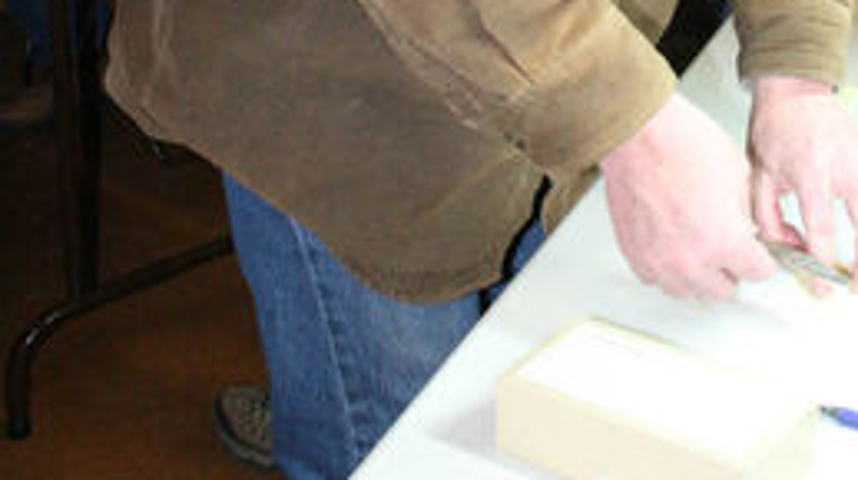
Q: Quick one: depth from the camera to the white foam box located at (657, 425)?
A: ~58.0 in
